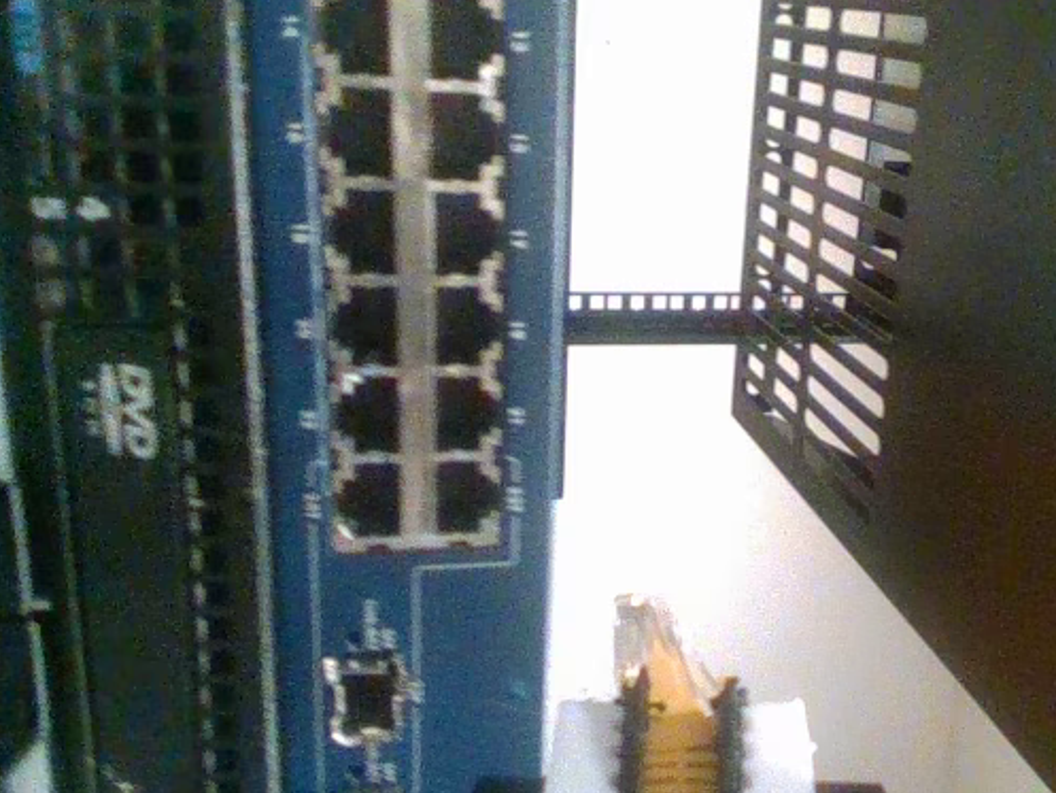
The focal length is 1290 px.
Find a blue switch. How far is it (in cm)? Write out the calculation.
Pixel: (487, 643)
Endpoints: (270, 452), (559, 452)
Size in pixels = 559 - 270 = 289 px
Physical size: about 4.4 cm
Distance from the camera = focal length * physical size / size in pixels = 1290 * 4.4 / 289 = 19.6 cm
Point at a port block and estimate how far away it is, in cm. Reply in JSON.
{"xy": [415, 262], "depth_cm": 19.1}
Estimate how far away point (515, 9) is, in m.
0.183
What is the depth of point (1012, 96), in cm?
37.3
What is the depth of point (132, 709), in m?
0.192
